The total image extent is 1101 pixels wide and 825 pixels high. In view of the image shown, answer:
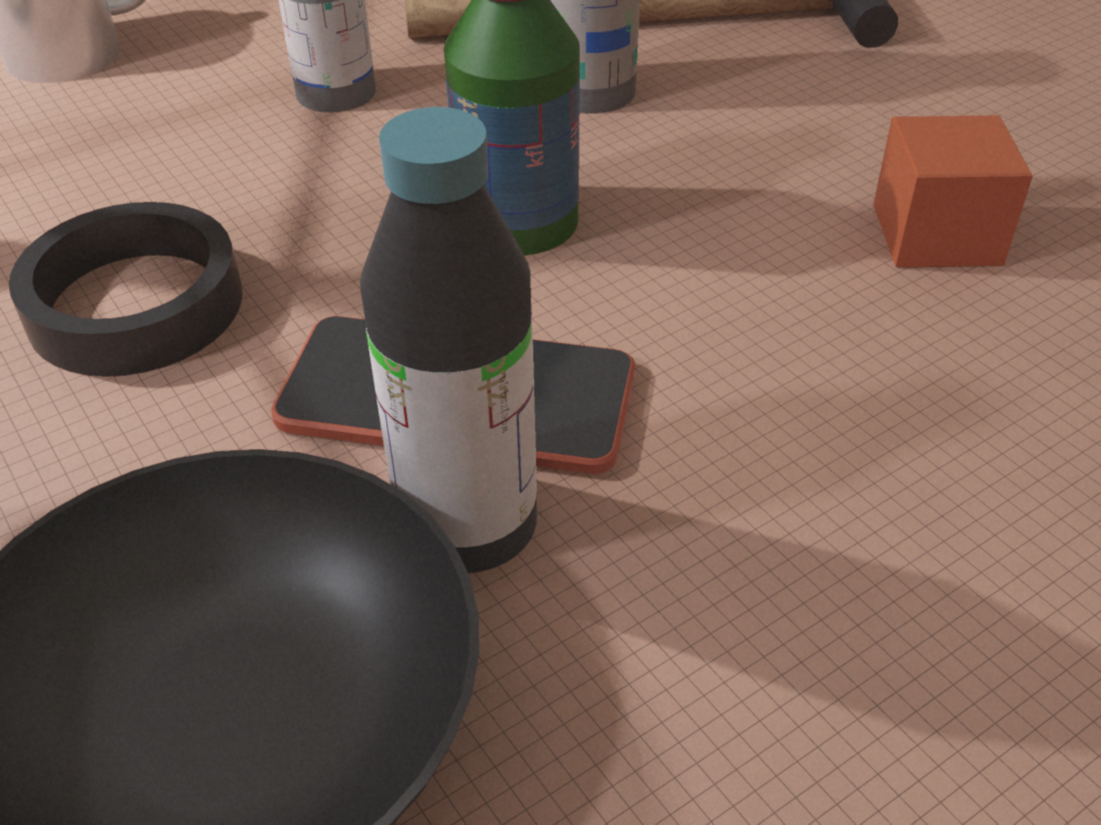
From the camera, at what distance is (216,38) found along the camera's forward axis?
2.379 feet

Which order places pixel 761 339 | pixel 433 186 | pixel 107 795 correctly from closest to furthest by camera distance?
1. pixel 433 186
2. pixel 107 795
3. pixel 761 339

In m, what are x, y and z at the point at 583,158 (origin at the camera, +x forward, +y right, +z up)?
(0.625, 0.018, 0.134)

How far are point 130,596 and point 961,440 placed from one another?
320 mm

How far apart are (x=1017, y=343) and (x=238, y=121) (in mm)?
421

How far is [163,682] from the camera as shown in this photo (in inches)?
15.43

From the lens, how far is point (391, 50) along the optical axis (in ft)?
2.33

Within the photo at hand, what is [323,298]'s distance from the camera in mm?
542

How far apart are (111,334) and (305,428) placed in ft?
0.30

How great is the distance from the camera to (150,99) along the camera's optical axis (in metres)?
0.67

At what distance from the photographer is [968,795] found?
1.197 ft

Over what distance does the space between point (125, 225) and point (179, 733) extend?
270mm

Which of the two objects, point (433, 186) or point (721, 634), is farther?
point (721, 634)

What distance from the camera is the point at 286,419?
1.557 feet

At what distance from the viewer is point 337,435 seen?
474 millimetres

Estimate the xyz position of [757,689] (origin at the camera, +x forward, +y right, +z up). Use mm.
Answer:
(392, 68, -92)

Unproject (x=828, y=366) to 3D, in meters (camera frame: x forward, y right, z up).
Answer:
(0.506, 0.119, 0.020)

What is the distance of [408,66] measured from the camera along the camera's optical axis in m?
0.70

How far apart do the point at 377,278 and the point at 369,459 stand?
133 mm

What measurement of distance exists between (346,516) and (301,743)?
0.08 m

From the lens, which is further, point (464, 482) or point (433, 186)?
point (464, 482)

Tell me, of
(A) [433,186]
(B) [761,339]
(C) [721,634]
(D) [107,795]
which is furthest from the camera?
(B) [761,339]
